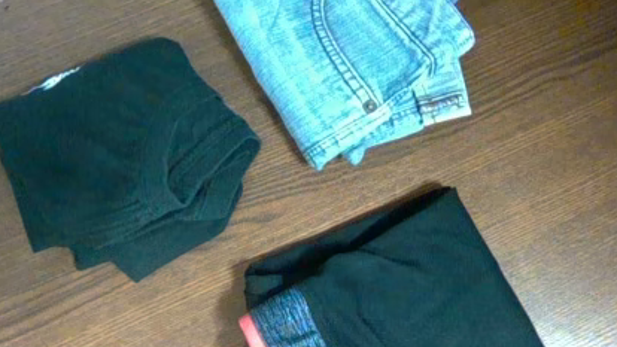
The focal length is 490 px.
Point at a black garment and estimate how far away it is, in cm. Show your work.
Location: (127, 145)
Endpoints: (20, 209), (242, 119)
Span in the image = √((242 − 20)² + (209 − 119)²) = 240 px
Physical span ≈ 16.7 cm
Depth = focal length × physical span ÷ span in the image = 490 × 16.7 ÷ 240 = 34.1 cm
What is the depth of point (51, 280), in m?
0.352
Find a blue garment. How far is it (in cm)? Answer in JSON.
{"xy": [352, 32], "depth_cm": 35.1}
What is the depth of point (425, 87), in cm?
35.0
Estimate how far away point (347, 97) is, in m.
0.341
